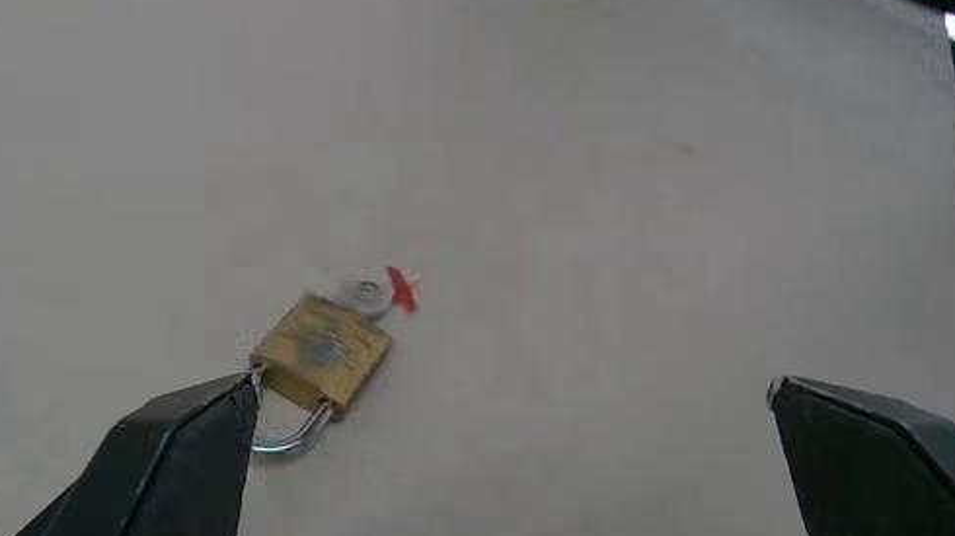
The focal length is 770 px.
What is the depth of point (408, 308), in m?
0.205
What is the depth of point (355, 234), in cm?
21.6
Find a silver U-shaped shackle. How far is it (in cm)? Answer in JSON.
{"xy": [301, 439], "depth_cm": 17.4}
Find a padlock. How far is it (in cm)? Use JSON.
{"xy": [322, 351], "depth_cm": 18.4}
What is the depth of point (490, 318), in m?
0.209
